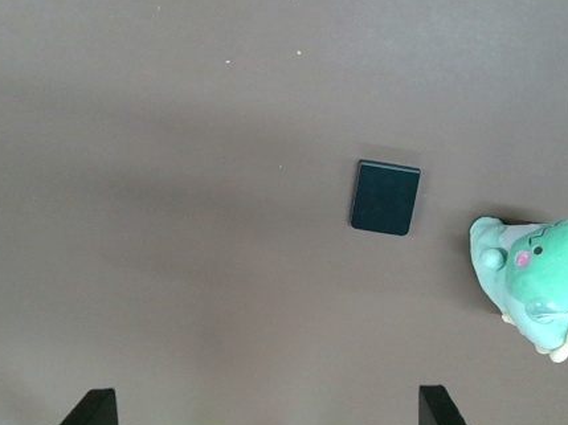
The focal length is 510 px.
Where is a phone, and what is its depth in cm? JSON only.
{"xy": [384, 197], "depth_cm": 61.5}
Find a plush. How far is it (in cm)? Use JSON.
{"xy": [550, 282], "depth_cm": 45.6}
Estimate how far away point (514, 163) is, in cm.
59.7
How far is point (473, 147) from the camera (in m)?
0.597
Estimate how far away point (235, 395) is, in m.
0.718
